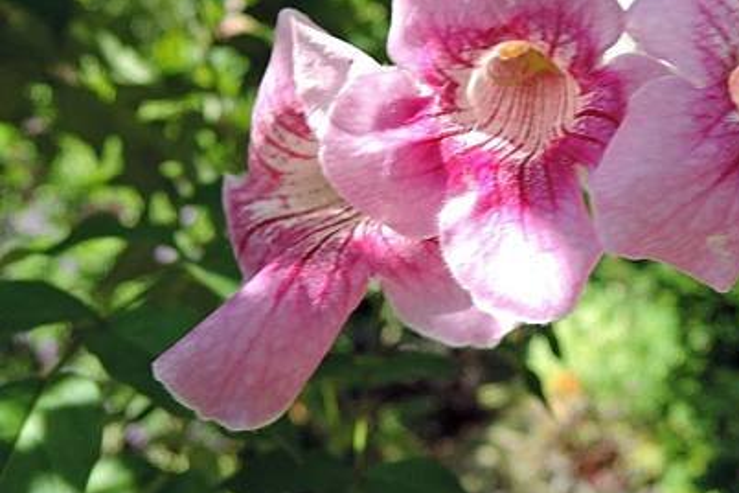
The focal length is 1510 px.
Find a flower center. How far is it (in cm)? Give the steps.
Position in the image: (519, 96)
Edges: (467, 80), (574, 113)
Apparent size = √((574 - 467)² + (113 - 80)²) = 112 px
True size ≈ 1.7 cm
Distance = focal length · true size / apparent size = 1510 · 1.7 / 112 = 22.9 cm
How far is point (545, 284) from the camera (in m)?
0.208
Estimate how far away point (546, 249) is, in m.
0.212
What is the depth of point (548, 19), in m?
0.227
